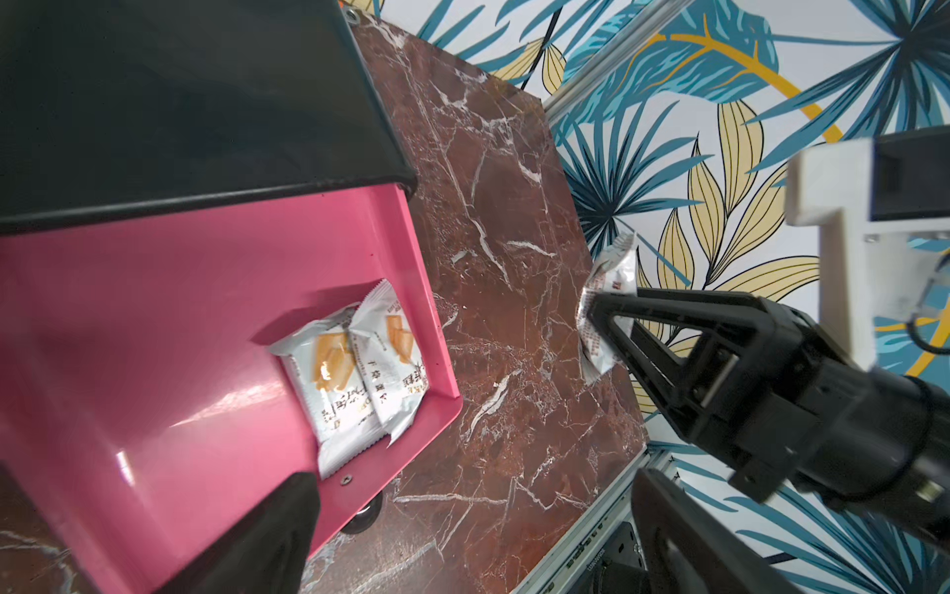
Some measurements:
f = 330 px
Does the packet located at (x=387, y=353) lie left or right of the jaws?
left
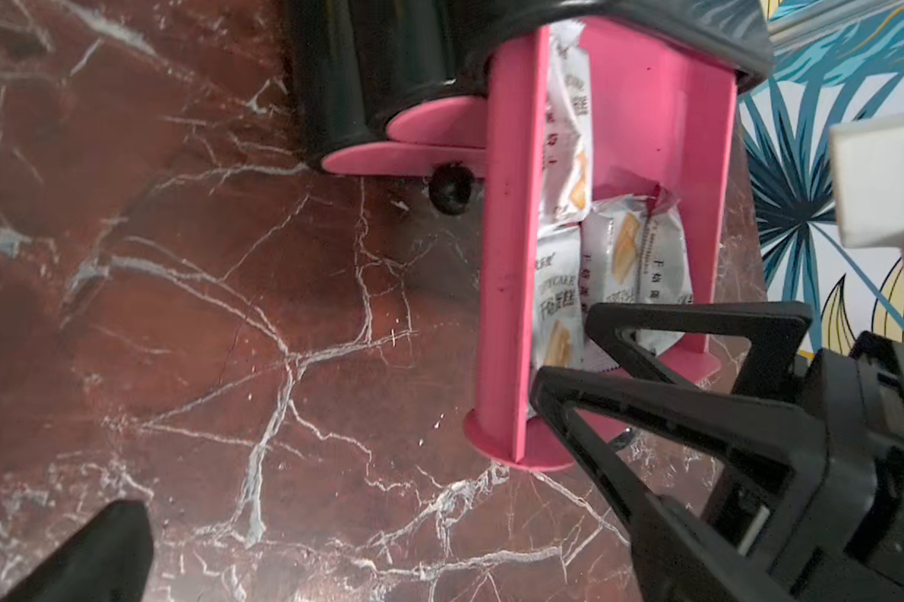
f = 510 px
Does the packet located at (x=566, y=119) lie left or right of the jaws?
right
